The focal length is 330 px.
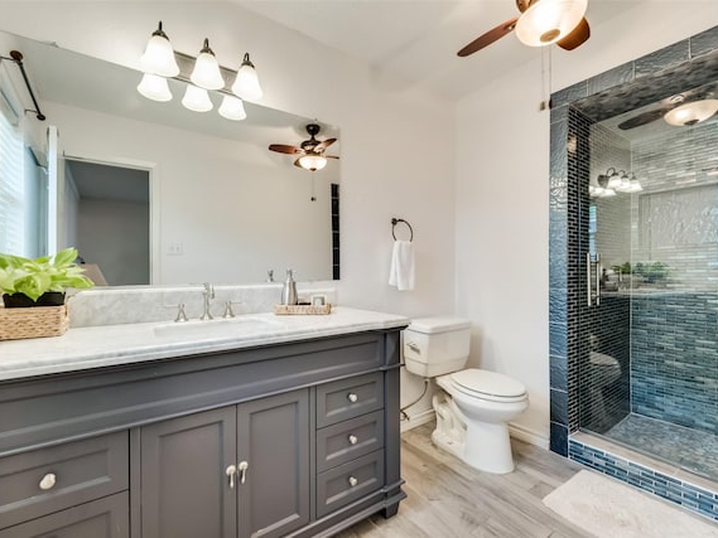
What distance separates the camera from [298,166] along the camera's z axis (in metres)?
1.93

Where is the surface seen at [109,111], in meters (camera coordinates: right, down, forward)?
(-1.07, -0.68, 1.38)

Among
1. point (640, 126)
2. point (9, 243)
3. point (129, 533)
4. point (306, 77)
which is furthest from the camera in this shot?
point (640, 126)

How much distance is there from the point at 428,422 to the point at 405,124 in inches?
85.8

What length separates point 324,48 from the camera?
1979 mm

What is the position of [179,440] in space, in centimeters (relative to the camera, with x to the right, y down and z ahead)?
(-56, 53, 100)

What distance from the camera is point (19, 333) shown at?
0.99 meters

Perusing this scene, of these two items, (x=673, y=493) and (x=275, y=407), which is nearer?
(x=275, y=407)

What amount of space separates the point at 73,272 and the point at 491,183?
243 cm

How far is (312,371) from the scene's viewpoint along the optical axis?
127 centimetres

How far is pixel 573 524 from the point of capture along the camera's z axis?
149cm

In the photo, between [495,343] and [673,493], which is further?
[495,343]

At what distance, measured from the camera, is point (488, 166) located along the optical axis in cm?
245

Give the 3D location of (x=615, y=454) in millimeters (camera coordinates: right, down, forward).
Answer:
(1404, 1018, 1866)

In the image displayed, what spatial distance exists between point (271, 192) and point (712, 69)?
2293 mm

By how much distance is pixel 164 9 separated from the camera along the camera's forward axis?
58.0 inches

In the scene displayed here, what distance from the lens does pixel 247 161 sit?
1753 mm

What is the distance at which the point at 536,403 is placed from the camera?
7.12 ft

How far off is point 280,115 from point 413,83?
1.08 metres

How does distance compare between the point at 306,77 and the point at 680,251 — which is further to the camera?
the point at 680,251

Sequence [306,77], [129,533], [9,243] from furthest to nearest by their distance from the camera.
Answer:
[306,77]
[9,243]
[129,533]

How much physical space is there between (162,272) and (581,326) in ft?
7.91

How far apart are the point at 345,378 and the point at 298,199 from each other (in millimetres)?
1070
